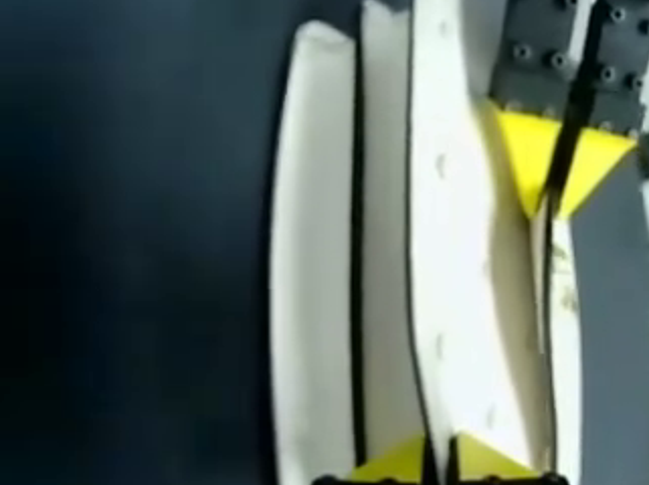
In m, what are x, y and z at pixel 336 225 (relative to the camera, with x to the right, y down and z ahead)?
(0.004, -0.006, 0.147)

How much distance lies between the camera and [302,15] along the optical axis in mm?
160

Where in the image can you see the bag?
(447, 259)

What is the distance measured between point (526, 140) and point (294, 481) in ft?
0.43

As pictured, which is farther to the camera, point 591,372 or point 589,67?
point 591,372

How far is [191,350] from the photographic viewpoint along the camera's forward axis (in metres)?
0.12

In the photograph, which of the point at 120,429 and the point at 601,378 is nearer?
the point at 120,429

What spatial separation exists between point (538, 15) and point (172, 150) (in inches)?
4.62

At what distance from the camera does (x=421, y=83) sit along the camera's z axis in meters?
0.12

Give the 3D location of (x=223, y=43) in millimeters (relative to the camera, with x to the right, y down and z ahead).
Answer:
(-39, -69, 137)

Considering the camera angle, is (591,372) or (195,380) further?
(591,372)

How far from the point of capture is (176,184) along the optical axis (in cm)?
12.3

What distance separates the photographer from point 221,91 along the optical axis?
0.14 metres

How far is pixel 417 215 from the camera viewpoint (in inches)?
4.19

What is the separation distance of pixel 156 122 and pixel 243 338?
0.07 m

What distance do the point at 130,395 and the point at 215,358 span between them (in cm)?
2.8

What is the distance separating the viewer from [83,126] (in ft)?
0.35

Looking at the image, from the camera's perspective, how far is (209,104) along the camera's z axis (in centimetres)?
13.2
